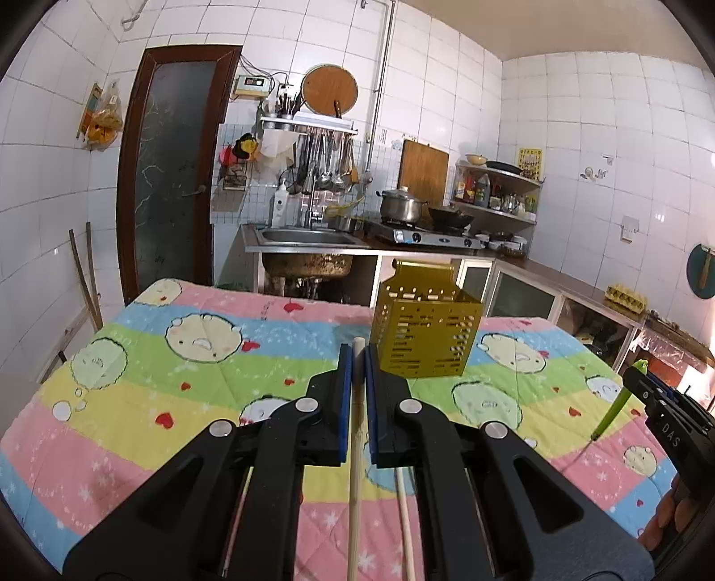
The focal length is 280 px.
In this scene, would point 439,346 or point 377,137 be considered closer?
point 439,346

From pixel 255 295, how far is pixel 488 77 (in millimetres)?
2747

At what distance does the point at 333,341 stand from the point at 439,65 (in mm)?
2287

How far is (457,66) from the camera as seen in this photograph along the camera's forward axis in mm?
1680

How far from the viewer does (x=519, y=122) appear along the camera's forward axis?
1.859 metres

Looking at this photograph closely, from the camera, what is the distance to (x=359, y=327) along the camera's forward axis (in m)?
0.516

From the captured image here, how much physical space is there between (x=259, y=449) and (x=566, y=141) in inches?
98.73

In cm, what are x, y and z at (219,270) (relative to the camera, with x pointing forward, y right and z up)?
(154.3, -84.4, 8.5)

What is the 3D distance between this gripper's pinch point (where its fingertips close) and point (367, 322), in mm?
413

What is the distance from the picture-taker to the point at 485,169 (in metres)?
1.851

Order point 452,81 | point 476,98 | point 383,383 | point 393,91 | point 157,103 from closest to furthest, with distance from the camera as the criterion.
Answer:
1. point 383,383
2. point 157,103
3. point 393,91
4. point 452,81
5. point 476,98

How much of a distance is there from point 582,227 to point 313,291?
1.976 meters

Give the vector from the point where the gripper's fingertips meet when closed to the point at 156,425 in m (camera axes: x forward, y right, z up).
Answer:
(0.086, -0.224, -0.123)

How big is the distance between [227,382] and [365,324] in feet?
0.943

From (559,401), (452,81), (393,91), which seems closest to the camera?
(559,401)

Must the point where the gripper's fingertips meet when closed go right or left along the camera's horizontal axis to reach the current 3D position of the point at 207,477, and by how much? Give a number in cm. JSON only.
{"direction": "left", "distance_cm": 3.3}

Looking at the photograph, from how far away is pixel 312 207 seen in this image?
1601 millimetres

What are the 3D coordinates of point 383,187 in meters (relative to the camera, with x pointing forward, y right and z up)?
(1.817, 0.178, 0.667)

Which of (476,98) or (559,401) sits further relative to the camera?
(476,98)

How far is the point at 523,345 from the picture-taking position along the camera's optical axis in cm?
51.5

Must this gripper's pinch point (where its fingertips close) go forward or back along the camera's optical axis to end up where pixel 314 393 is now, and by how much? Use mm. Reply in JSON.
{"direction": "back", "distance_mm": 46}

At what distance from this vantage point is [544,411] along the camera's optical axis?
323 millimetres

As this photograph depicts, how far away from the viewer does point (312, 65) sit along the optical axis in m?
1.296

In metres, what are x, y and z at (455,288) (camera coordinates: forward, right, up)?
(0.452, 0.167, -0.007)

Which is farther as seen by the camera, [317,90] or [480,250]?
[480,250]

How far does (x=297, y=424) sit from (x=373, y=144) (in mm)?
1796

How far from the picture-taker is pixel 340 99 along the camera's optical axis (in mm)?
1447
